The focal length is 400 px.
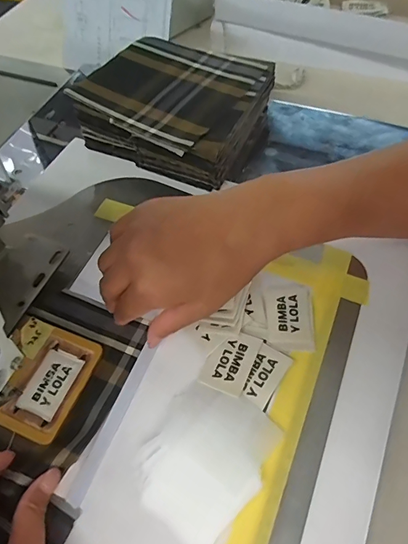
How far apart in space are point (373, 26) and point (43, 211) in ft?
1.379

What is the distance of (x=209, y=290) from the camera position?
264 millimetres

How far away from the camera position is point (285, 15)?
491 millimetres

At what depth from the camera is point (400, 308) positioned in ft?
1.071

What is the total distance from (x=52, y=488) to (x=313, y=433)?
0.182 meters

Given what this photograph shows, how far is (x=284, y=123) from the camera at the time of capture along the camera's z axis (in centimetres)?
45.4

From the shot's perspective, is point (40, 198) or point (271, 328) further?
point (40, 198)

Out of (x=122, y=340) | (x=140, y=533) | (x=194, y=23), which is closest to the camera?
(x=140, y=533)

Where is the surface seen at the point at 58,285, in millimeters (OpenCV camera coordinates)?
(-131, 12, 356)

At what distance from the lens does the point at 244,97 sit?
398 millimetres

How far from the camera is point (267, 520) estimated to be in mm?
253

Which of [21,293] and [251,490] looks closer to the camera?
[251,490]

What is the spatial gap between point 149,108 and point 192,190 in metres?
0.091

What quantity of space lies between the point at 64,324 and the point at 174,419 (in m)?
0.125

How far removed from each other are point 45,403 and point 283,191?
0.233 m

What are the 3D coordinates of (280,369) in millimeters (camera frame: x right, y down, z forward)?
(57, 73, 298)

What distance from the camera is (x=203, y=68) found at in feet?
1.421

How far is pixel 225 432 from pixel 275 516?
5.9 centimetres

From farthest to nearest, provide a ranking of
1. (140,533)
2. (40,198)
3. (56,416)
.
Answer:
(40,198), (56,416), (140,533)

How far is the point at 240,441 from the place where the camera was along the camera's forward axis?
0.897ft

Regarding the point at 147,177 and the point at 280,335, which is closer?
the point at 280,335

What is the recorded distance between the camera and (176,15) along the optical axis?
0.601 metres

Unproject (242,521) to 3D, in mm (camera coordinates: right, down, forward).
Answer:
(24, 158, 252)
